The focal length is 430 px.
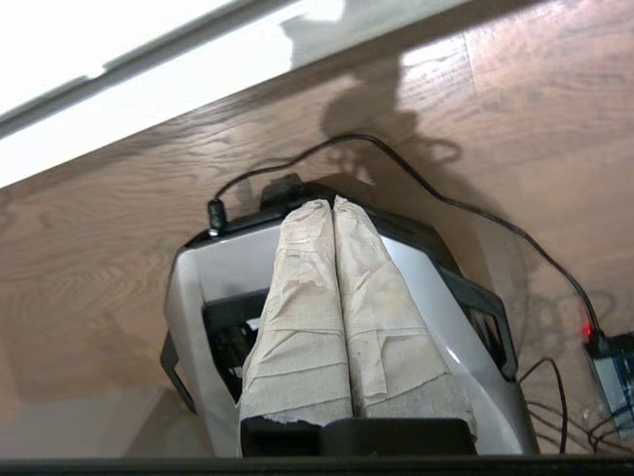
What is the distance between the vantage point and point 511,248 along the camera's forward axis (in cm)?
79.3

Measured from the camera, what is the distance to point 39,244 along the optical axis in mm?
1002

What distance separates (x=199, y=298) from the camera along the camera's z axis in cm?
65.3

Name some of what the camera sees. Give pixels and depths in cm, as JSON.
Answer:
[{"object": "power adapter", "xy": [629, 377], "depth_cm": 82.9}]

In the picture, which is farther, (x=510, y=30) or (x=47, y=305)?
(x=47, y=305)

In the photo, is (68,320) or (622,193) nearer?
(622,193)

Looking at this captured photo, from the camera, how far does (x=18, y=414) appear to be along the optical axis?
1.28 meters

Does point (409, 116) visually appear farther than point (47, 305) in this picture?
No

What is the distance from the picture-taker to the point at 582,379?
34.44 inches

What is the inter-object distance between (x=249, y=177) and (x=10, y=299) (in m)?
0.80

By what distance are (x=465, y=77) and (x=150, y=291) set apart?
80.3cm

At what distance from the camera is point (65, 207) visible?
37.03 inches

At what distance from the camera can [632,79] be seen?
2.099 ft

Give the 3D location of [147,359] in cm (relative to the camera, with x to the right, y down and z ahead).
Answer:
(-44.8, 32.2, 110.2)

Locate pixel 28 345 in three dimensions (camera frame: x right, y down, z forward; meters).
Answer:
(-0.831, 0.308, 1.175)

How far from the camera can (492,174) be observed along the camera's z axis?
2.430 ft

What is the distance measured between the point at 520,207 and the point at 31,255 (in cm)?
109.9

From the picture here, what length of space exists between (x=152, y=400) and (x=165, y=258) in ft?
1.42
